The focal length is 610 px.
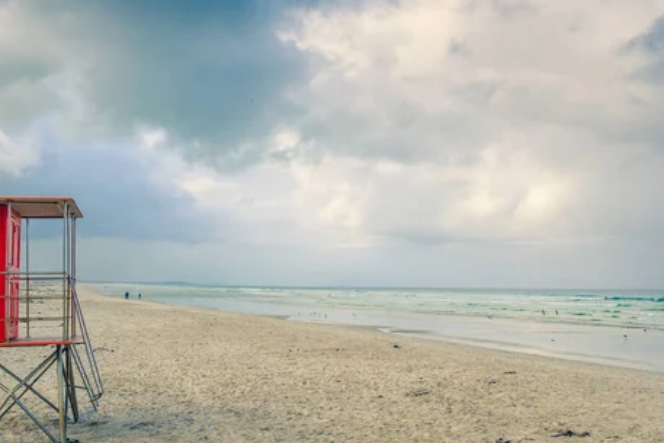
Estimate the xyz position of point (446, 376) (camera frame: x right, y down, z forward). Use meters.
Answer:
(2.79, 3.80, 14.74)

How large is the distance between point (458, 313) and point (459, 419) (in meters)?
40.0

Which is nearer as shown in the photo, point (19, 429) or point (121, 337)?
point (19, 429)

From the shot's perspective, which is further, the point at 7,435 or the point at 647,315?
the point at 647,315

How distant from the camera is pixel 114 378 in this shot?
13.5 meters

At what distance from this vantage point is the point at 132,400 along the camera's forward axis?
1123cm

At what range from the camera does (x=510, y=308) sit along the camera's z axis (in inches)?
2324

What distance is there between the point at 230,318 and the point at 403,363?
62.1 feet

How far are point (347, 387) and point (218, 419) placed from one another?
398 centimetres

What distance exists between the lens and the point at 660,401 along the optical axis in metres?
12.7

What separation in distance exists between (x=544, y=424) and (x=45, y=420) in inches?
327

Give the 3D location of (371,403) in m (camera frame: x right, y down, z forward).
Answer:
(0.76, 3.53, 11.64)

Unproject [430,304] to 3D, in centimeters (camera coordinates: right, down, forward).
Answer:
(1108, 938, 6833)

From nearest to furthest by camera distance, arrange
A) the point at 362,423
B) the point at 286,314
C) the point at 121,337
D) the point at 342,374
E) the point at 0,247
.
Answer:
the point at 0,247 → the point at 362,423 → the point at 342,374 → the point at 121,337 → the point at 286,314

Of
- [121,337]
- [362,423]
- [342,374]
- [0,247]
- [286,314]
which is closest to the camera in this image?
[0,247]

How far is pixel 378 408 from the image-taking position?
36.6ft

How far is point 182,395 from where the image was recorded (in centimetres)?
1178

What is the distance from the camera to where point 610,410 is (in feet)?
38.2

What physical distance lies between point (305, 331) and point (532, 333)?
12.0 metres

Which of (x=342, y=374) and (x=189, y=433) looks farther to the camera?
(x=342, y=374)

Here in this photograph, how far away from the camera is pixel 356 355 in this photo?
18475 mm

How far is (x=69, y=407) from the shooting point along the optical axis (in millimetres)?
10391

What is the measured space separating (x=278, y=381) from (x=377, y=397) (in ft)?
8.60
